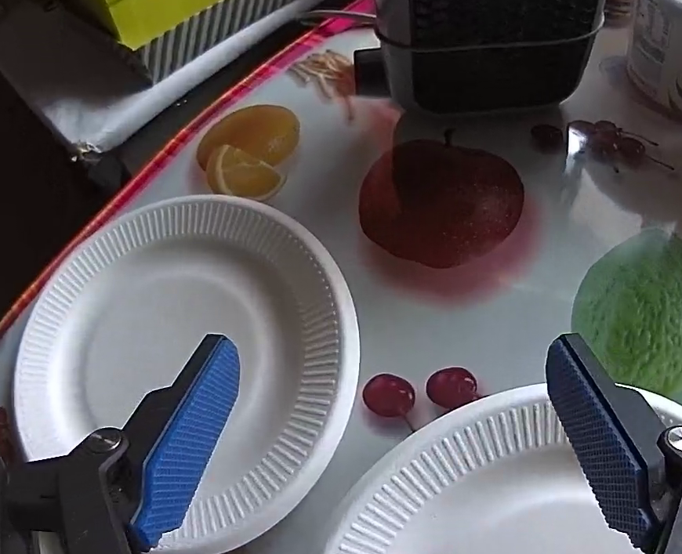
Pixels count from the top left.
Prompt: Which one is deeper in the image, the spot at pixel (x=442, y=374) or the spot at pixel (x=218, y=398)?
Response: spot at pixel (x=442, y=374)

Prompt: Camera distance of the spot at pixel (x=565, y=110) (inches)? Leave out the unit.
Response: 10.1

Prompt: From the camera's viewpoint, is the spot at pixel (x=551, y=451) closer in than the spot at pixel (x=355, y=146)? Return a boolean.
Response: True

